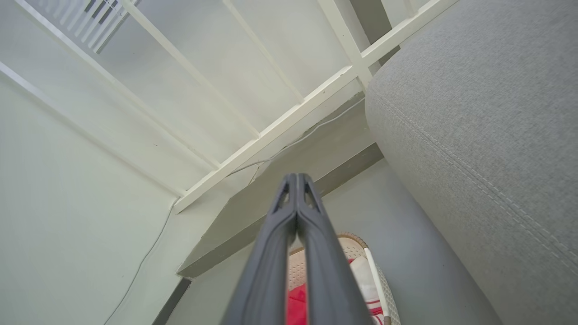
1. between the surface at <367, 16> and the surface at <230, 198> which is further from camera
The surface at <230, 198> is the more distant one.
2. what is distance of the surface at <528, 44> to the camera
It's about 20 centimetres away.
3. How far off is the surface at <125, 150> from whoever took this picture?
76 centimetres from the camera.
4. what is distance of the surface at <57, 132> to the camera
64 centimetres.
5. the depth at the surface at <379, 271>?
Its depth is about 36 centimetres.
6. Camera-to-surface at <379, 32> range?
Its depth is about 83 centimetres.
